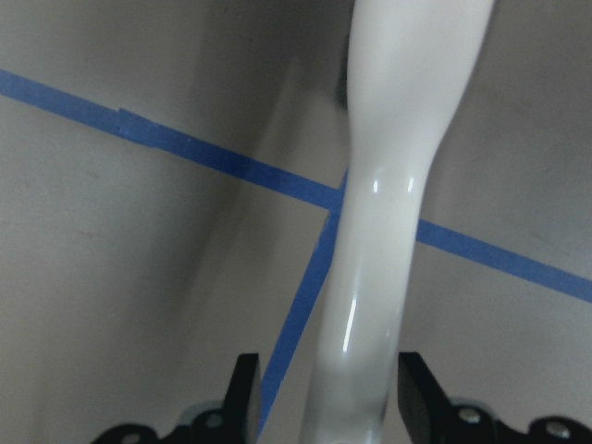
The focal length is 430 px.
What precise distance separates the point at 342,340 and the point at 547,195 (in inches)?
4.56

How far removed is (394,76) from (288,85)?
6.1cm

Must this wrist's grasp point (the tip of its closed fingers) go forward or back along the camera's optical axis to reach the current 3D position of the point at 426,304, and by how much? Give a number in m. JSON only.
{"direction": "forward", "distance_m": 0.041}

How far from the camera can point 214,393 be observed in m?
0.214

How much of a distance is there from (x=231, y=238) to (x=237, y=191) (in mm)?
21

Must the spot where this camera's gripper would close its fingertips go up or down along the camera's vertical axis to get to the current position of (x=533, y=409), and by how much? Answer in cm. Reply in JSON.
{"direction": "down", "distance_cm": 3.8}

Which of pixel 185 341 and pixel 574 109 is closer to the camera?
pixel 574 109

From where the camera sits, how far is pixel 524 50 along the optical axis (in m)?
0.170

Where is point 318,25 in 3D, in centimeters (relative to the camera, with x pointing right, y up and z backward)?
(0.8, 7.6, -16.6)

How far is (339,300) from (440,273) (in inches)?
2.96

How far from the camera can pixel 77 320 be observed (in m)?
0.202

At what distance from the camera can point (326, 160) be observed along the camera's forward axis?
181mm

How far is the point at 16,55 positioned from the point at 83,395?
0.522 ft

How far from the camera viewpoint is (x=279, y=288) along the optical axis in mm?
198

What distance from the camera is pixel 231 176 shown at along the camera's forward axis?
183 millimetres

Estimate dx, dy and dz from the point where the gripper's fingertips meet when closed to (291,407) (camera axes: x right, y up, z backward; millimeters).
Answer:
(-15, -36, -57)

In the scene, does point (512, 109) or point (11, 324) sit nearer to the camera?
point (512, 109)

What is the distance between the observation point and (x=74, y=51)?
0.169m

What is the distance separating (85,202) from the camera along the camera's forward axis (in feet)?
0.611

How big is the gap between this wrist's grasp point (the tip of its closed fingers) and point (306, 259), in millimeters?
54

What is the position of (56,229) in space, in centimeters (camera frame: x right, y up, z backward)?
(-10.6, -0.3, -19.0)

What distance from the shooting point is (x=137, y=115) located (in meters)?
0.176

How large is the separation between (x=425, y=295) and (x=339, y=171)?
7.1cm

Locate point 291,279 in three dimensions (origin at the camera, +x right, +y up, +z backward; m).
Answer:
(-0.003, -0.026, -0.197)
